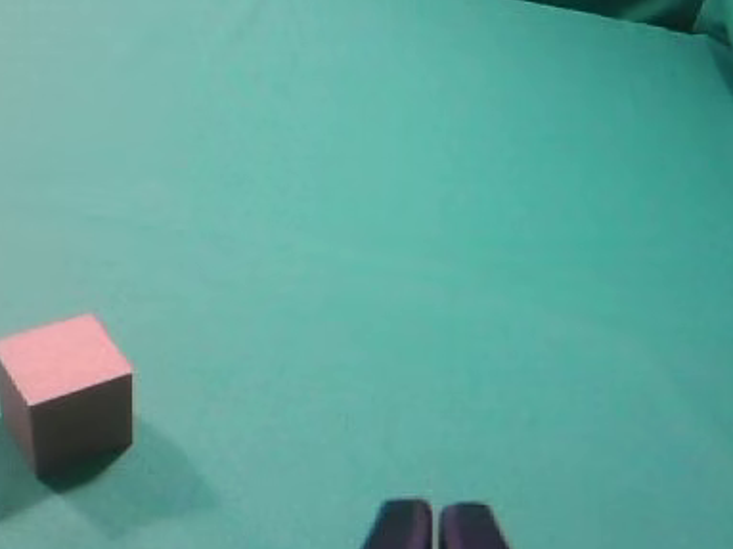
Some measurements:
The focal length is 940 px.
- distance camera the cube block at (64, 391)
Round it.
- 27 cm.
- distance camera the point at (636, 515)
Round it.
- 29 cm.
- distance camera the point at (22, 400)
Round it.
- 27 cm.
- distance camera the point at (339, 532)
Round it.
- 28 cm.
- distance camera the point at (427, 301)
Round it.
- 37 cm.
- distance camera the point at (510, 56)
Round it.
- 57 cm.
